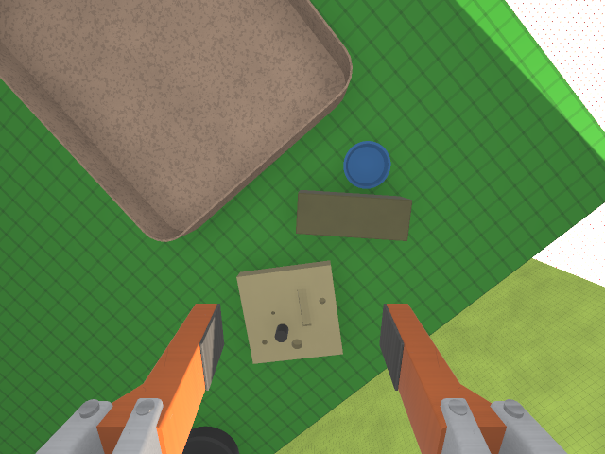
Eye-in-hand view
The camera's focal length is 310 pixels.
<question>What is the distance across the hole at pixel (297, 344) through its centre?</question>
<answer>1.4 centimeters</answer>
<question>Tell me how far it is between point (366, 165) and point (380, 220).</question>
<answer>7.7 centimeters</answer>
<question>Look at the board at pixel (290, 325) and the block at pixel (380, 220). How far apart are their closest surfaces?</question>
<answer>4.2 centimeters</answer>
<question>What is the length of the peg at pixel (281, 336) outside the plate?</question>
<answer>1.7 centimeters</answer>
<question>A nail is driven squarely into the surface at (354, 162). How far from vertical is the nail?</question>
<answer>1 degree</answer>
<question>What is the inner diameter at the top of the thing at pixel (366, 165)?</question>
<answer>4.9 centimeters</answer>
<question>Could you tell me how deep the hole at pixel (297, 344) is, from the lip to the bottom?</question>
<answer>1.0 centimeters</answer>
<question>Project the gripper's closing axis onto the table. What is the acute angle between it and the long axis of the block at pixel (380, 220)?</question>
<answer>3 degrees</answer>
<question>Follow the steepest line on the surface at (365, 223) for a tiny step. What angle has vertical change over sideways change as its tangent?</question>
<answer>0 degrees</answer>
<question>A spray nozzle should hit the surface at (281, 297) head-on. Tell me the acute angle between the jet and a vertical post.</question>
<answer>0 degrees</answer>
